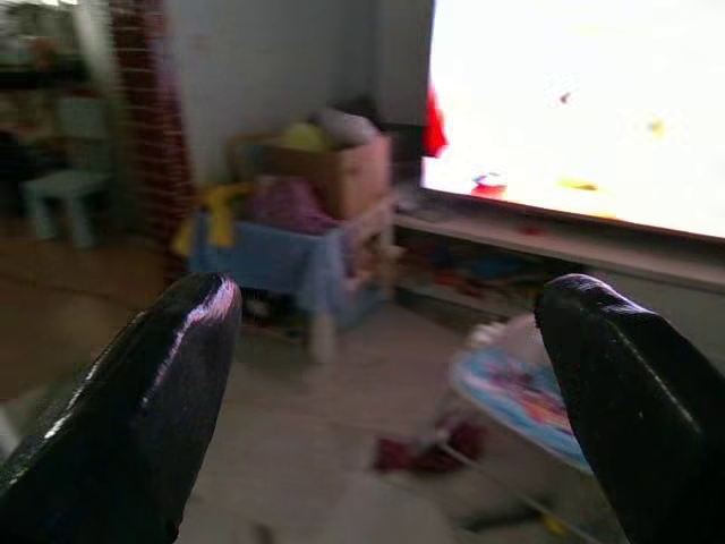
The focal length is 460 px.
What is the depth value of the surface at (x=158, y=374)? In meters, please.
0.065 m
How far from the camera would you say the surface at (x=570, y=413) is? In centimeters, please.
8.9 cm
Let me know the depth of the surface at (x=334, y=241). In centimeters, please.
121.7 cm
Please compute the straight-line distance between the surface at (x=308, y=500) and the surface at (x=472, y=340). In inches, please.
19.1 in
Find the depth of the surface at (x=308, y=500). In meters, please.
0.972 m
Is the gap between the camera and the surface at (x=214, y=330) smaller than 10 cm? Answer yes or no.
yes
